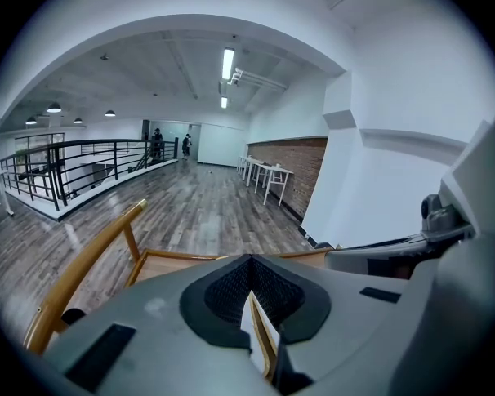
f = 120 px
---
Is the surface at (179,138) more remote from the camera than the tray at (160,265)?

yes

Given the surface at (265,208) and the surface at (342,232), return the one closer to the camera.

the surface at (342,232)

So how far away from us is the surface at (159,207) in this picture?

1.66 meters

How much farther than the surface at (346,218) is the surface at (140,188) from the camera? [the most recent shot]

0.90 meters

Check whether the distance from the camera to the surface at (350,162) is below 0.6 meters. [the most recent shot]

no

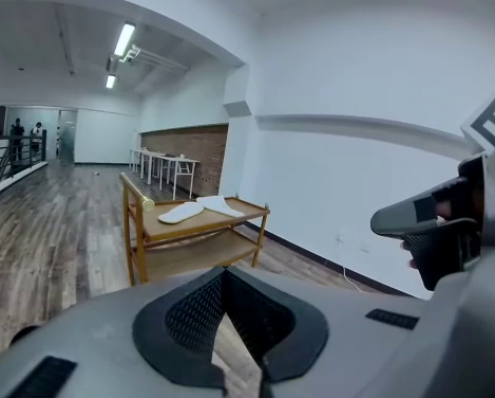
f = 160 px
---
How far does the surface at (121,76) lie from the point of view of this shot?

3.25 meters

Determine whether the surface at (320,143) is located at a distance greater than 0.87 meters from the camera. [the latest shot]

yes

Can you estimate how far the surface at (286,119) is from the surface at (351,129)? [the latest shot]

0.72 meters

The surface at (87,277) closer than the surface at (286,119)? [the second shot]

yes

